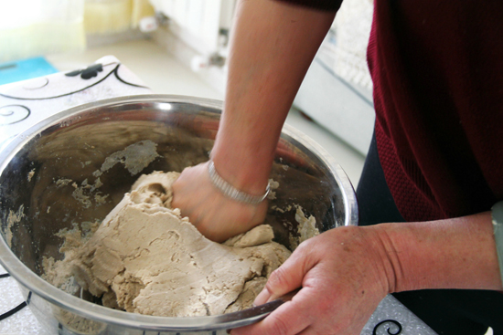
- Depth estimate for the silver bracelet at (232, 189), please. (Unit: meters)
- 0.719m.
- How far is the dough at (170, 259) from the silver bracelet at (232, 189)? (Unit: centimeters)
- 9.8cm.
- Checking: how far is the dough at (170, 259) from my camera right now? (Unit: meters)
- 0.705m.
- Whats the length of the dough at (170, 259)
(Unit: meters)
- 0.234m.
